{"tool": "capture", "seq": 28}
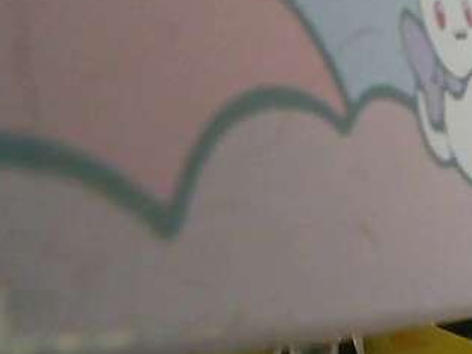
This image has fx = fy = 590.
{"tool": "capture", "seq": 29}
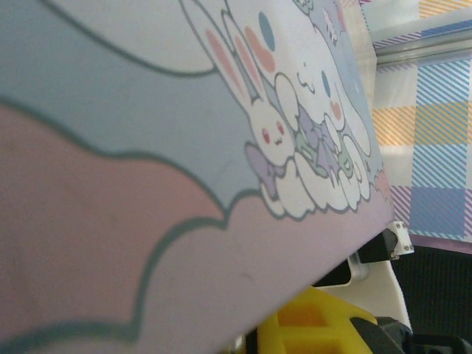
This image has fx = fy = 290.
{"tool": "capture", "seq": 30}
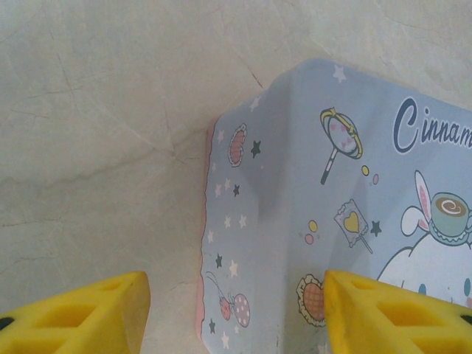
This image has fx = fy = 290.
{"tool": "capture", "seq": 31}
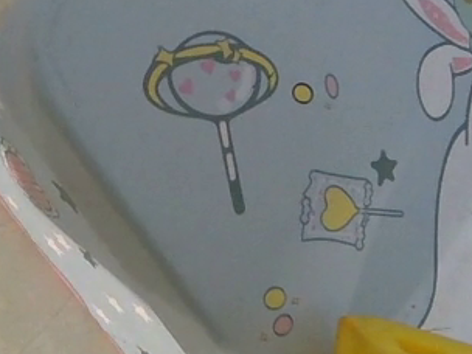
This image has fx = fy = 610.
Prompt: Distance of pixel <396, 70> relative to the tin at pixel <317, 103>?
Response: 19 mm

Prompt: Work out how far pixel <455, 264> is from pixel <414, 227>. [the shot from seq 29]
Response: 209 mm

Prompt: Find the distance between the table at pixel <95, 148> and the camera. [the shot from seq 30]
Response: 131 mm

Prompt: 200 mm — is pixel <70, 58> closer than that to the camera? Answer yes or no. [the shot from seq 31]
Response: yes

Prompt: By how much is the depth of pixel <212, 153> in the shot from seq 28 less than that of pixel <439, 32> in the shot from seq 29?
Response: 520 mm

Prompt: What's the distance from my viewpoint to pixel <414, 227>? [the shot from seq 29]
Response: 584 mm

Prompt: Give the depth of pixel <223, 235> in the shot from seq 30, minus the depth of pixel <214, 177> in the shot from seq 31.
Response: 43 mm

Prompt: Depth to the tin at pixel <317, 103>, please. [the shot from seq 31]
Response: 99 mm

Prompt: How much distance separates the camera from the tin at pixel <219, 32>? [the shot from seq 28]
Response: 46 mm

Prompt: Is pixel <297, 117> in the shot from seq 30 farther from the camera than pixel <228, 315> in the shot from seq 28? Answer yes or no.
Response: yes

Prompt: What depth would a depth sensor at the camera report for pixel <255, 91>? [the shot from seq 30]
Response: 170 mm

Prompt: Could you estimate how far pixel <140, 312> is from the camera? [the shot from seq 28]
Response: 42 mm

